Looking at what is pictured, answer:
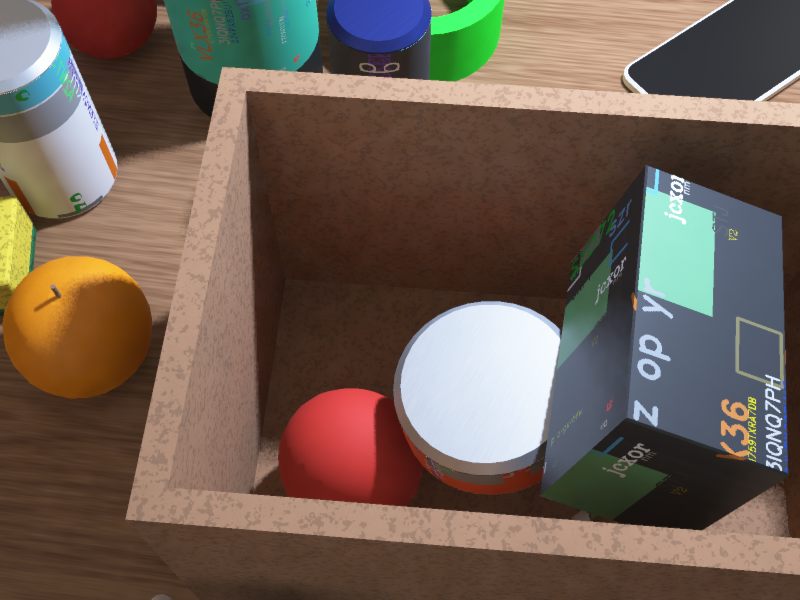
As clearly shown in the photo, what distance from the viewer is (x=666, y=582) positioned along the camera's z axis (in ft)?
1.160

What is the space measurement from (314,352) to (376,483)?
11.8cm

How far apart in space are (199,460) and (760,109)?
27.4 centimetres

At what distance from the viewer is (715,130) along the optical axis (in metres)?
0.421

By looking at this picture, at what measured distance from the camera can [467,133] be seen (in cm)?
43.7

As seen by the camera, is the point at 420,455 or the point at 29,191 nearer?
the point at 420,455

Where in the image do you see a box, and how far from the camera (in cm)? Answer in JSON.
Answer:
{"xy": [671, 360], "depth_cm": 35.6}

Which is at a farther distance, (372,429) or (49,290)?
(49,290)

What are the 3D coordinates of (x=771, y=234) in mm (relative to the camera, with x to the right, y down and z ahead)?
(153, -27, 406)

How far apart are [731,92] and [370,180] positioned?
282 millimetres

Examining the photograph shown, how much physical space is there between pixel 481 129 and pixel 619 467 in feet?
0.525

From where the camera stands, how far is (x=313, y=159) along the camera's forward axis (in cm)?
46.4

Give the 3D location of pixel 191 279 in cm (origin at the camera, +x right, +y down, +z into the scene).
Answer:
(-8.0, -0.8, 38.1)

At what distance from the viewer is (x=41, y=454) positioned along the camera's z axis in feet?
1.724

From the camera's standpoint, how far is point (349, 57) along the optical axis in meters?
0.495

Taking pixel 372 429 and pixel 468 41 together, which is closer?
pixel 372 429

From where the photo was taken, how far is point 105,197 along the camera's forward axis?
1.973 ft

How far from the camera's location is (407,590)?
40.3 cm
